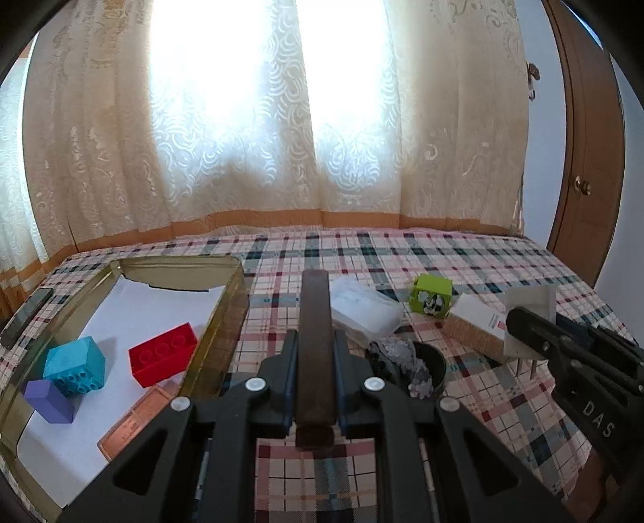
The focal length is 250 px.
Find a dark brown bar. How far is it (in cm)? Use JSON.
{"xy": [316, 380], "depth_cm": 8.9}
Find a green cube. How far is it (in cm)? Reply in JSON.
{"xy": [430, 297], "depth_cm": 22.8}
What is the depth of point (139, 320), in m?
0.215
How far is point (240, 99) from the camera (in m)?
0.303
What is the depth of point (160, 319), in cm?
22.2
